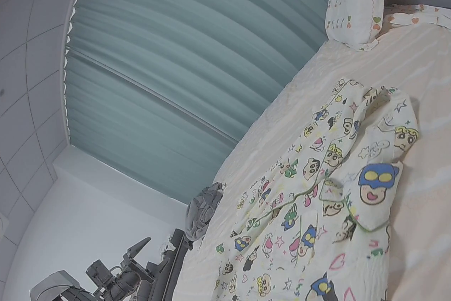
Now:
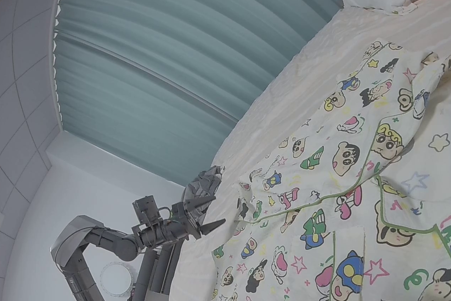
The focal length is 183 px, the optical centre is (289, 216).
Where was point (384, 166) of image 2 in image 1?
[332, 171]
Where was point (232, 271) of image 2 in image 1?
[231, 261]
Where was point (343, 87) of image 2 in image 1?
[316, 118]
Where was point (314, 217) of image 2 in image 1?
[290, 209]
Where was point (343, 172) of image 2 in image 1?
[309, 177]
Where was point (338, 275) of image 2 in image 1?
[302, 241]
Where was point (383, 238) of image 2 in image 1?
[325, 213]
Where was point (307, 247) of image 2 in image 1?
[285, 229]
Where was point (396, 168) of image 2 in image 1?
[339, 171]
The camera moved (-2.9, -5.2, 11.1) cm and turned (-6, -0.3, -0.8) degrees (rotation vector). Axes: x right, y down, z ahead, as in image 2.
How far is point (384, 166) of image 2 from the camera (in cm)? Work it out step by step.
In image 1: (332, 171)
Lens distortion: too large to triangulate
Depth by eye: about 18.2 cm
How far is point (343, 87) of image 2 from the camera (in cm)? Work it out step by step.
In image 1: (316, 118)
Lens distortion: too large to triangulate
Depth by eye: about 29.0 cm
